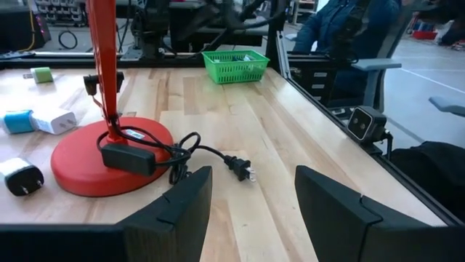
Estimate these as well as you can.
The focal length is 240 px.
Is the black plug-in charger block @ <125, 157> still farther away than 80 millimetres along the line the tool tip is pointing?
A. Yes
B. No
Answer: A
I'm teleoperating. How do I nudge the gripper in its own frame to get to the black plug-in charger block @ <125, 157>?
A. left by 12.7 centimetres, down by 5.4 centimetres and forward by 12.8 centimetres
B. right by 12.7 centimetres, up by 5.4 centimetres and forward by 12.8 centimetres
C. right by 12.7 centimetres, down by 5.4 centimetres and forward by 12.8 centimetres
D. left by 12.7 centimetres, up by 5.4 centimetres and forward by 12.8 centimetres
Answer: A
